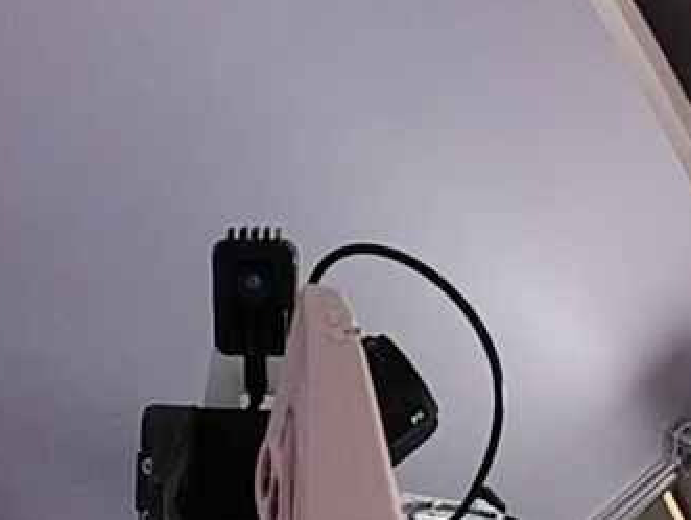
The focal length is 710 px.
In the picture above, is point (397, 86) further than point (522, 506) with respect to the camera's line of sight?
No

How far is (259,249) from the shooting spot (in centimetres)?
29.4

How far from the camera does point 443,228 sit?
0.785 meters

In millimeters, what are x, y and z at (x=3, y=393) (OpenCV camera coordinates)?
(-355, 139, 673)

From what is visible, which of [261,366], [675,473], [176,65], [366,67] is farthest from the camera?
[675,473]

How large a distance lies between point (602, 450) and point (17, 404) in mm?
700

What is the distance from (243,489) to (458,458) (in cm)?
55.6

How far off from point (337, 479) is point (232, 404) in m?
0.222

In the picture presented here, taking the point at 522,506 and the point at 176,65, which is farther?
the point at 522,506

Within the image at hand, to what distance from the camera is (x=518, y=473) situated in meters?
0.826

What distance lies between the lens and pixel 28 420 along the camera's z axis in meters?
0.681

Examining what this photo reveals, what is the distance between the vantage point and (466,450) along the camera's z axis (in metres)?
0.805

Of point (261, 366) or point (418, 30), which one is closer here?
point (261, 366)

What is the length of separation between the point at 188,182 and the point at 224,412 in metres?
0.463

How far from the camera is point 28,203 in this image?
675mm

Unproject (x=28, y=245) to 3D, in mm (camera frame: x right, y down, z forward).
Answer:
(-323, -14, 677)

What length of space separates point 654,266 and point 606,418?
0.205m

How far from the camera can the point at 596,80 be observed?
826 mm

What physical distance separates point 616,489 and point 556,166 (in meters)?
0.434

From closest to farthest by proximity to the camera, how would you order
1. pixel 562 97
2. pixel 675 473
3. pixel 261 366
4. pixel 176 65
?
pixel 261 366, pixel 176 65, pixel 562 97, pixel 675 473

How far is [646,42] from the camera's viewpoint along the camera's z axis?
2.288 meters

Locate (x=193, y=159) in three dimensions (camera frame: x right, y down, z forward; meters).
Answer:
(-0.157, -0.103, 0.715)

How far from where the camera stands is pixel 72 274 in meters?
0.689
